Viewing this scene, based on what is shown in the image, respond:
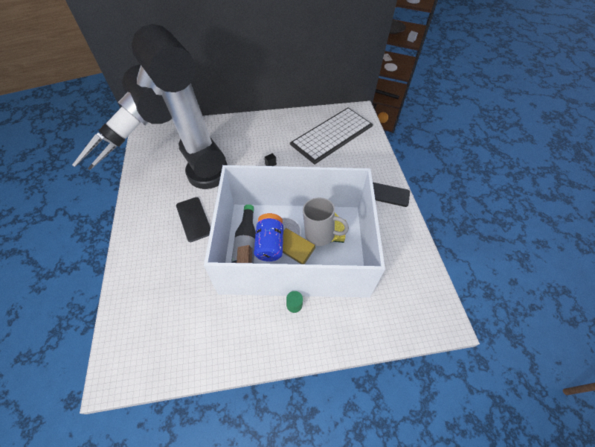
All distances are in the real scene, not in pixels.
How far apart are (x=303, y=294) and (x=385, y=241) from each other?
29.8 cm

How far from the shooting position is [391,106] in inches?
91.74

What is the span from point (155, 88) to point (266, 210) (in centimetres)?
43.8

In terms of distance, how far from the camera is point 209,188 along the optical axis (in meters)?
1.06

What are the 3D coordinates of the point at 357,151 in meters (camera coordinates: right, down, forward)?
(0.212, -0.254, 1.170)

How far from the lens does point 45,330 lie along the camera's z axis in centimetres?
164.9

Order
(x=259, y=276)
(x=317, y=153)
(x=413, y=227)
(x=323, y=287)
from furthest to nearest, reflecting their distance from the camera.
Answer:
(x=317, y=153) > (x=413, y=227) > (x=323, y=287) > (x=259, y=276)

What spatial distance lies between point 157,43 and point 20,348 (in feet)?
5.56

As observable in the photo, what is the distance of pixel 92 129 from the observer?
2465 millimetres

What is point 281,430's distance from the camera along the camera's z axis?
56.40 inches

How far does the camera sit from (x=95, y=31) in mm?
968

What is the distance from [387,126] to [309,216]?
6.391 ft

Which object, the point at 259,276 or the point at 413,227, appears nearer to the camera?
the point at 259,276

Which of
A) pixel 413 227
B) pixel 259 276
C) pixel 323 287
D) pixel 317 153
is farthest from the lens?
pixel 317 153

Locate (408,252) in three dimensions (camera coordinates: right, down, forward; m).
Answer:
(0.319, 0.082, 0.948)

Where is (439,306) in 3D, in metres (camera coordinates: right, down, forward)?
(0.369, 0.216, 0.860)

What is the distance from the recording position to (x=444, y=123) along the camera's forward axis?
8.431ft

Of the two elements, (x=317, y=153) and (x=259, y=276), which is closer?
(x=259, y=276)

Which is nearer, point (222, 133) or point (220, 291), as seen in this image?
point (220, 291)

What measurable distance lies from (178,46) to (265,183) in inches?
15.40

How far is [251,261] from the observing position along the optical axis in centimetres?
83.7

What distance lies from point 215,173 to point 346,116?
21.61 inches

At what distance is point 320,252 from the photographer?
3.080ft
